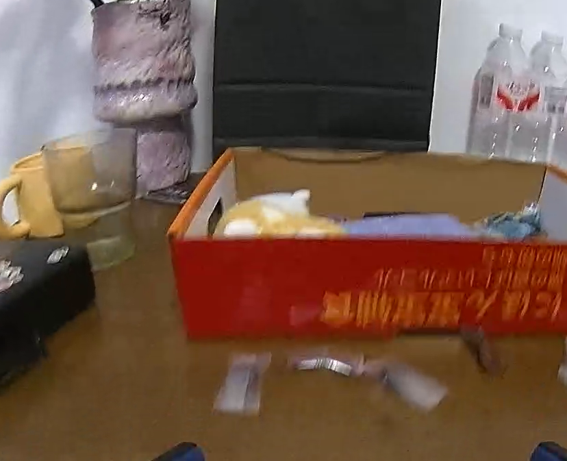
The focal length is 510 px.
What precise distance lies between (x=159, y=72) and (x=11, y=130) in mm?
318

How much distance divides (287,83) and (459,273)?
1.185ft

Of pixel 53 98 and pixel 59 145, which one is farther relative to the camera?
pixel 53 98

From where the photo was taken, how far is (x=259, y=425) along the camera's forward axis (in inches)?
9.52

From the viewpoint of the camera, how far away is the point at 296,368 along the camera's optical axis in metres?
0.284

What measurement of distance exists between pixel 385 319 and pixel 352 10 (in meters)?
0.388

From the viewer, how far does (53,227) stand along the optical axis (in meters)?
0.499

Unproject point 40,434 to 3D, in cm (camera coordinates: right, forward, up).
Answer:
(-13.5, 23.6, -10.1)

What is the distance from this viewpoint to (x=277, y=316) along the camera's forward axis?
305 mm

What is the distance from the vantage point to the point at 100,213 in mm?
408

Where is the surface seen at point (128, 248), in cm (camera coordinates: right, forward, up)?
(-13.8, 44.2, -1.3)

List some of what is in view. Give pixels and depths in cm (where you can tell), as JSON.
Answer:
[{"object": "plush toy", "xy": [268, 213], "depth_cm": 36.1}, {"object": "black bag", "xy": [326, 38], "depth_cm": 55.5}, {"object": "yellow mug", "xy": [15, 199]}, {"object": "dark wrapper", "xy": [481, 351], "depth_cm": 28.7}, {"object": "red cardboard box", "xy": [420, 289], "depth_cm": 29.3}, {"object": "blue packet", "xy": [511, 221], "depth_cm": 47.1}]

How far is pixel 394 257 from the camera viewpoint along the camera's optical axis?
285mm

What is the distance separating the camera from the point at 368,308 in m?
0.299

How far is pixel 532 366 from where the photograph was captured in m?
0.274

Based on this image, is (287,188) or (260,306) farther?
(287,188)

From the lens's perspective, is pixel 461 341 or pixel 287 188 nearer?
pixel 461 341

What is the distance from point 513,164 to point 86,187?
40.2 cm
